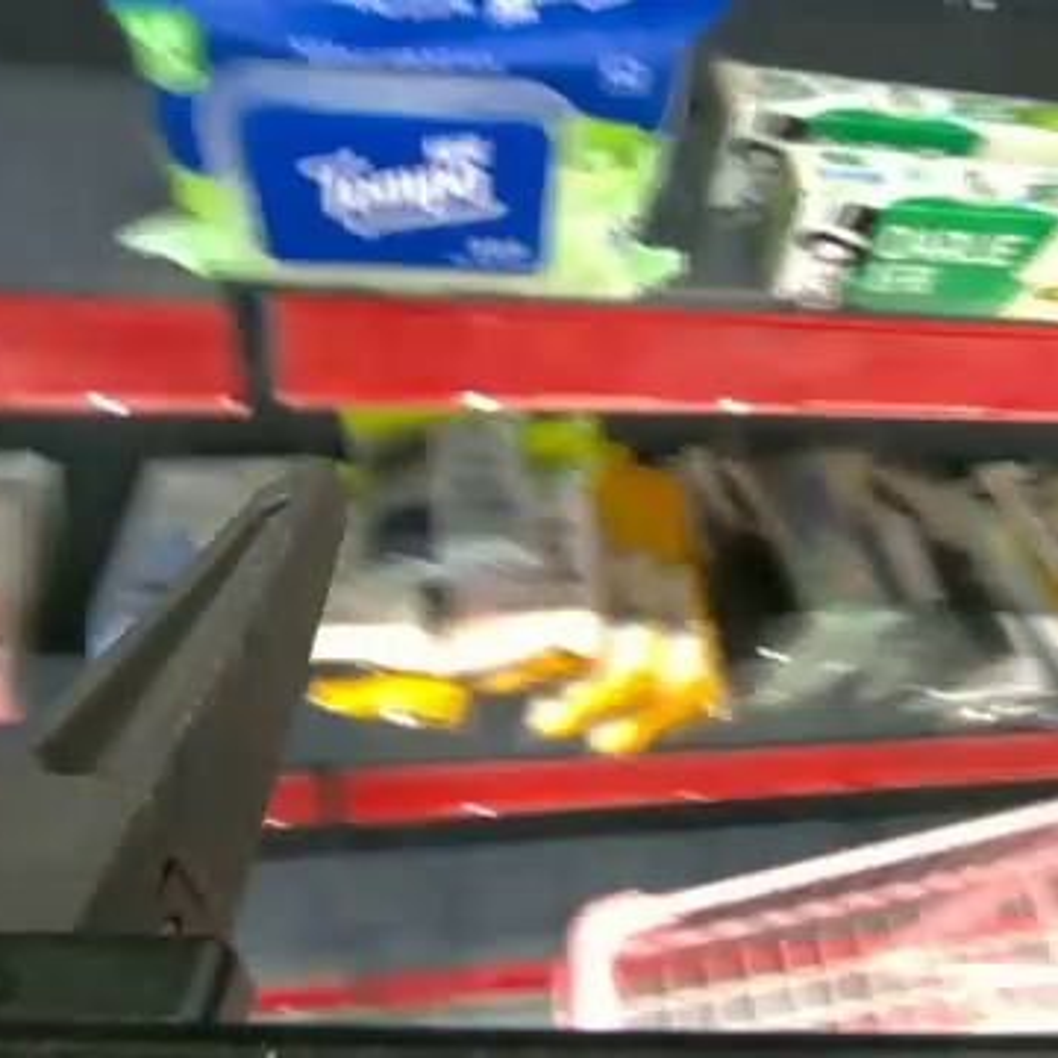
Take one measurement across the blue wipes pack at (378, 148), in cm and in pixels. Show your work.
Actual size ≈ 15.9 cm
Endpoints: (163, 148), (668, 148)
Size in pixels = 668 − 163 = 505 px
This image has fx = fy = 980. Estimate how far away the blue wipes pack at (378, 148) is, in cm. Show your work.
Depth = focal length × actual size / size in pixels = 980 × 15.9 / 505 = 30.9 cm
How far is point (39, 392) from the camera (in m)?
0.354
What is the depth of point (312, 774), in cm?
66.7
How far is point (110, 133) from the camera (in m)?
0.396
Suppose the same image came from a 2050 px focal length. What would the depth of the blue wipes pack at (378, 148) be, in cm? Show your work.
Depth = focal length × actual size / size in pixels = 2050 × 15.9 / 505 = 64.5 cm
